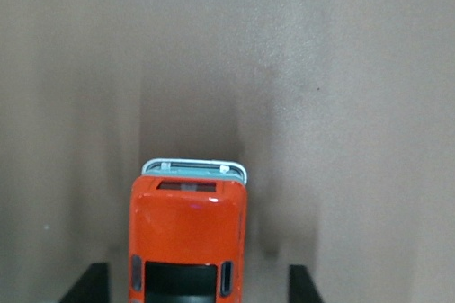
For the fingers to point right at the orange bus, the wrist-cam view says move up.
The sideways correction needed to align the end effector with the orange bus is 0.3 centimetres to the left.
